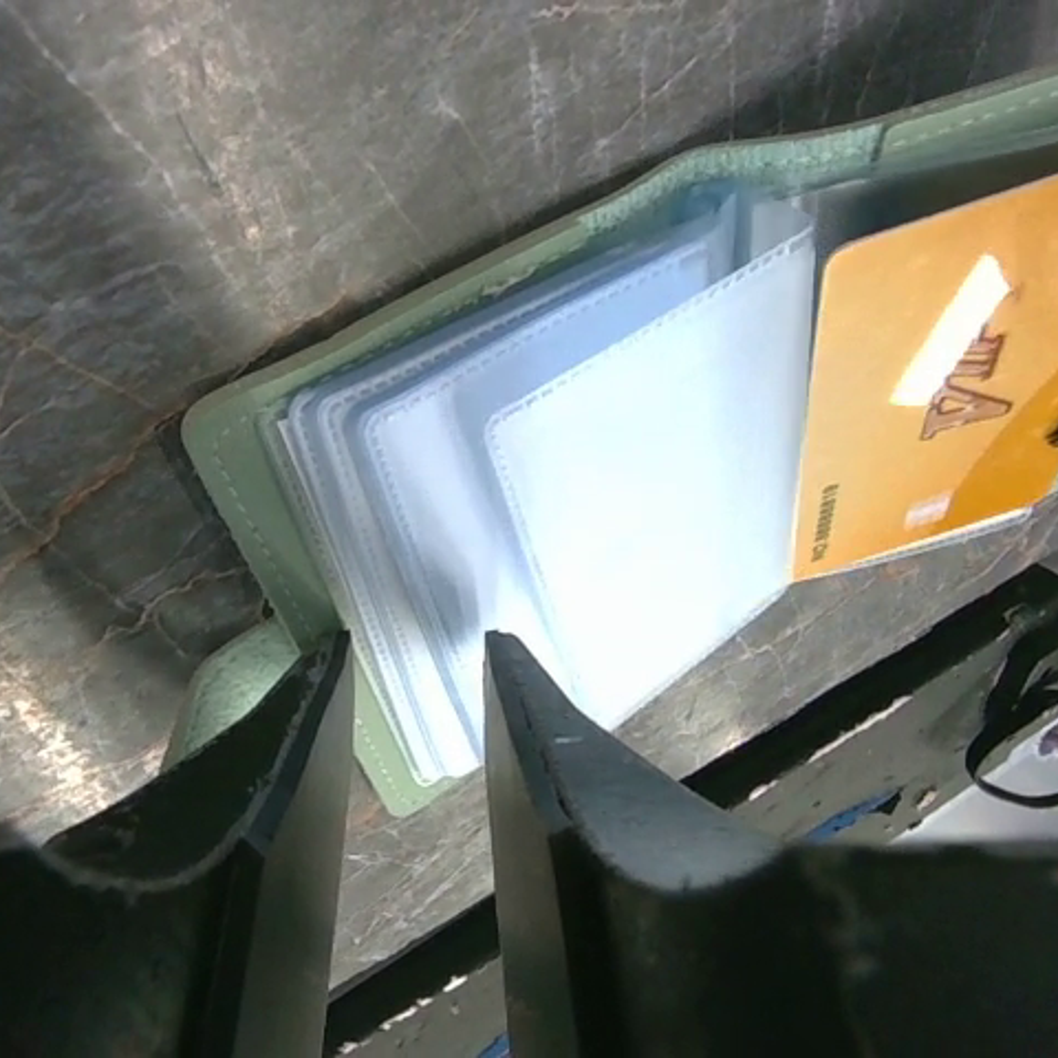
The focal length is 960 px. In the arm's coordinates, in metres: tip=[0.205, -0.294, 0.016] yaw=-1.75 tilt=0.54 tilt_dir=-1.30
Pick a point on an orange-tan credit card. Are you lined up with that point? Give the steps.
Orange-tan credit card: pixel (986, 298)
Where the gripper would land: (414, 650)
Offset right in the picture: about 0.084 m
Offset up in the picture: about 0.048 m
Picture right, in the arm's axes = (cos(yaw), sin(yaw)) = (cos(-1.75), sin(-1.75)) = (-0.178, -0.984)
Picture up, in the arm's axes = (-sin(yaw), cos(yaw)) = (0.984, -0.178)
Move = offset right * picture right + offset up * picture up = 0.084 * (-0.178, -0.984) + 0.048 * (0.984, -0.178) = (0.032, -0.091) m
Goal = tip + move = (0.205, -0.294) + (0.032, -0.091) = (0.237, -0.385) m
Distance to move = sqrt(0.032^2 + (-0.091)^2) = 0.096 m
Lined up (within 0.02 m)? 0.096 >= 0.02, so no
